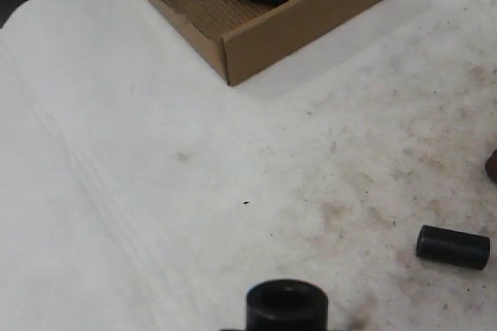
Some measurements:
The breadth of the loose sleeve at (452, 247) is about 1.7 centimetres.
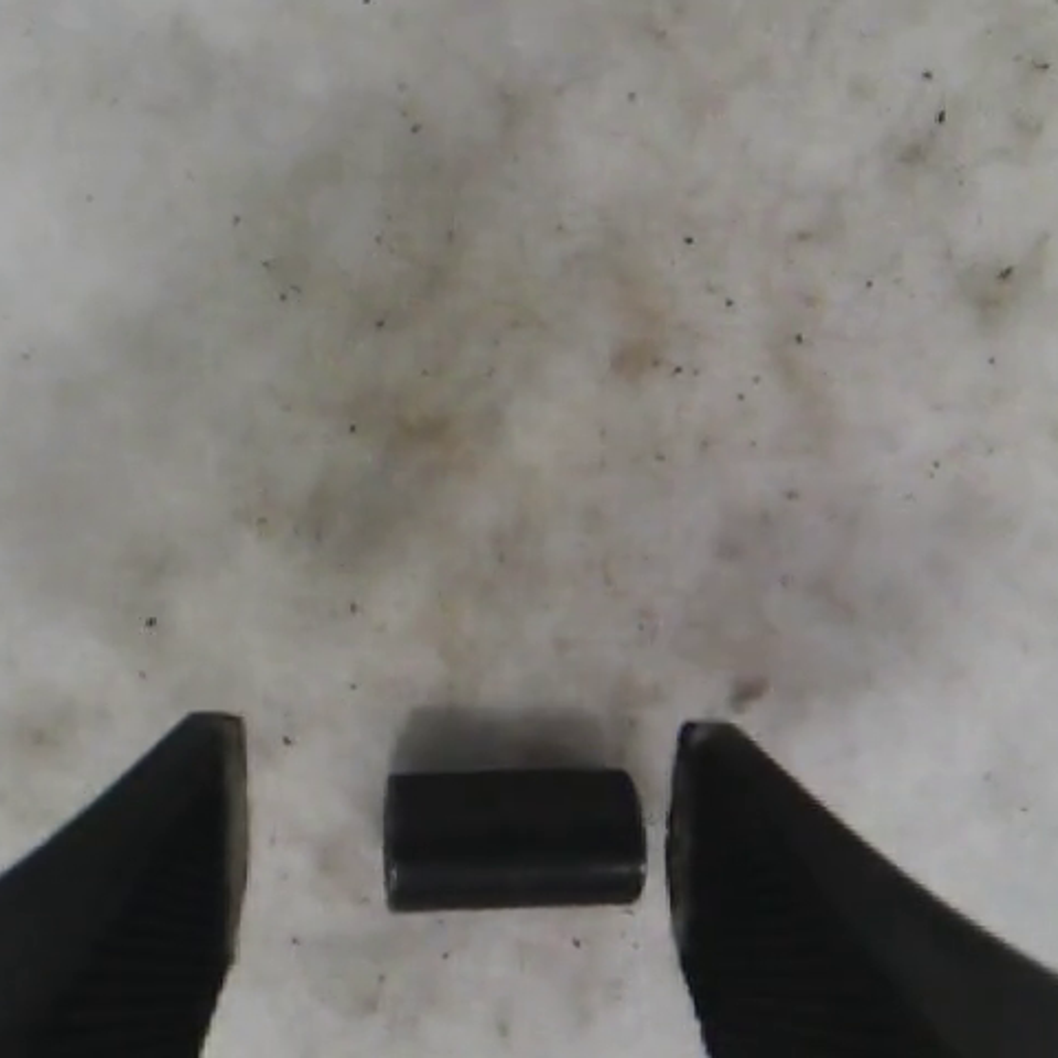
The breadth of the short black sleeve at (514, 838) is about 1.8 centimetres.
